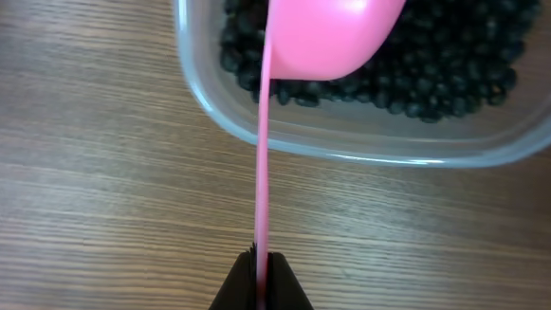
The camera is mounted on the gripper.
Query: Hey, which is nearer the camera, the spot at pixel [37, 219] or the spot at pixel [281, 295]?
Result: It's the spot at pixel [281, 295].
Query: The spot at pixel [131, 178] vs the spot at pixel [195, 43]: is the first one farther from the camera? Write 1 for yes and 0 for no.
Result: 1
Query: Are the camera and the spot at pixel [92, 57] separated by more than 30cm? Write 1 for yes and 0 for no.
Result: 0
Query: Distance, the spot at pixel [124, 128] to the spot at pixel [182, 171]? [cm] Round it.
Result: They're about 5cm apart.
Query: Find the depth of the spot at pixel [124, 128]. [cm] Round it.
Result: It's about 19cm away.
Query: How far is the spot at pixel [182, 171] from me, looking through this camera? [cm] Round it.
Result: 21cm from the camera.
